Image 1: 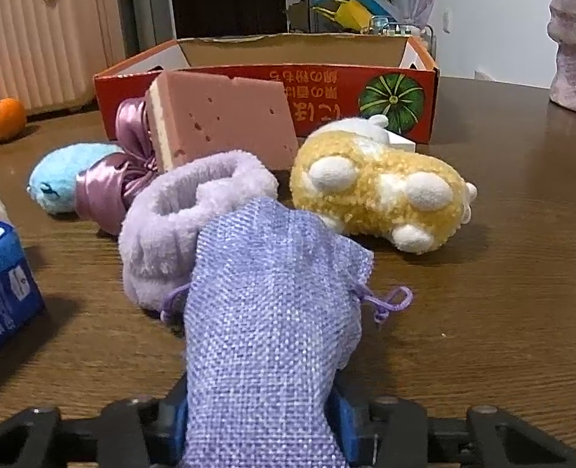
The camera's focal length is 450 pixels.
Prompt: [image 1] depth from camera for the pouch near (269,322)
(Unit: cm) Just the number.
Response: 12.1

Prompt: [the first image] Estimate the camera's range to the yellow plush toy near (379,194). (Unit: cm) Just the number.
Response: 24.0

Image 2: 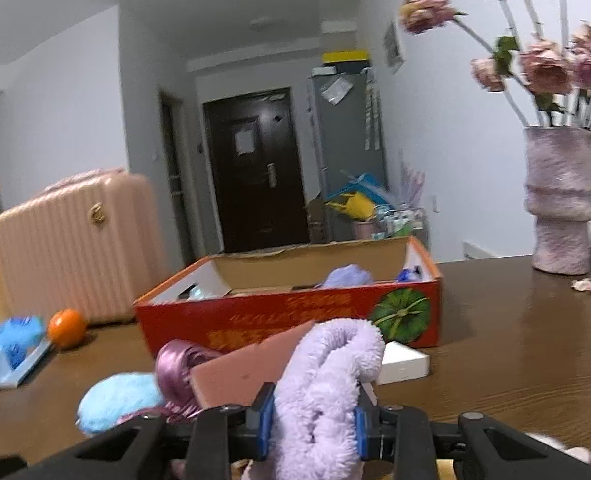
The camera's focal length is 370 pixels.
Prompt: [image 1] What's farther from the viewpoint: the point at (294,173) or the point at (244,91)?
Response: point at (244,91)

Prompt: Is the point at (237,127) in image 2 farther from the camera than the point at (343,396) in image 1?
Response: yes

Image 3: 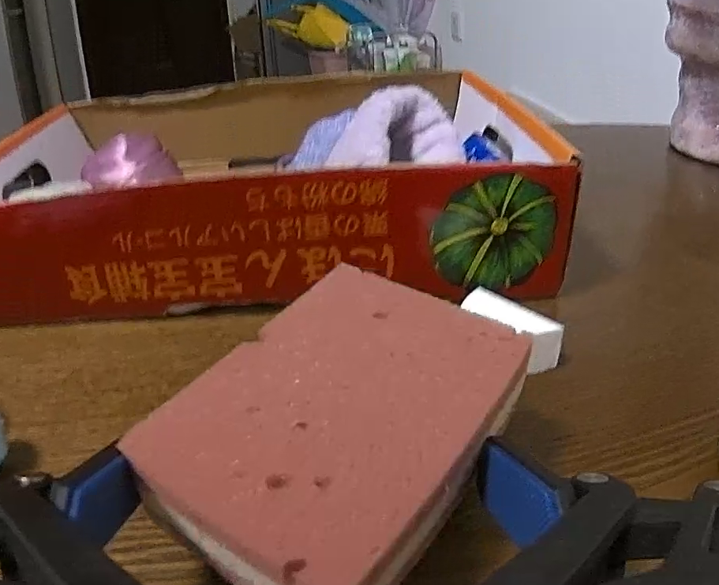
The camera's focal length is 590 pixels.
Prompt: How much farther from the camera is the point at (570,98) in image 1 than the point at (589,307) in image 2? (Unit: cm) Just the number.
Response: 17.8

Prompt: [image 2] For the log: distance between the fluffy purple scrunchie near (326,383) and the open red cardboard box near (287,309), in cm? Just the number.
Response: 23.5

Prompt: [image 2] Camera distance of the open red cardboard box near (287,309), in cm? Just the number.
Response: 35.0

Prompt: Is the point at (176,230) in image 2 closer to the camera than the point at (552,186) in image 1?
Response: no

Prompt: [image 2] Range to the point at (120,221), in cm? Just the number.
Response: 51.1

